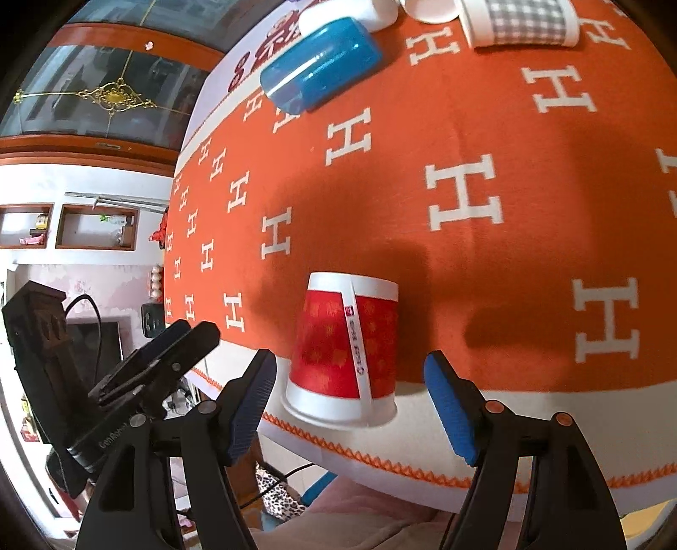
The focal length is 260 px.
How broad is the red cup?

5.7 cm.

What is the depth value of the orange cloth?

12.8 cm.

Distance of the red cup at (345, 351) relative to the table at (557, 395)?

12.8 cm.

